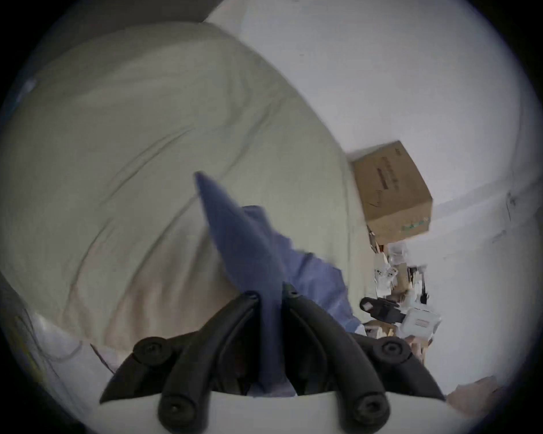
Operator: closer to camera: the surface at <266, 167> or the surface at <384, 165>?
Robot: The surface at <266, 167>.
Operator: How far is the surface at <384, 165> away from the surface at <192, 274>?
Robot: 134.9 cm.
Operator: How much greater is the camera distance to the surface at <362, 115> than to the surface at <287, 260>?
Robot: 58.7 cm.
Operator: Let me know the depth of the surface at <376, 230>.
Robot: 102.0 cm.
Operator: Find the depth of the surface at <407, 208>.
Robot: 77.9 cm.
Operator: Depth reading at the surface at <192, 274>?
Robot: 17.2 cm.
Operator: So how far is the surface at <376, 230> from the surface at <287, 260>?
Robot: 102.7 cm.
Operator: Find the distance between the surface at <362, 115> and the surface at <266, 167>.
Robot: 103.1 cm.
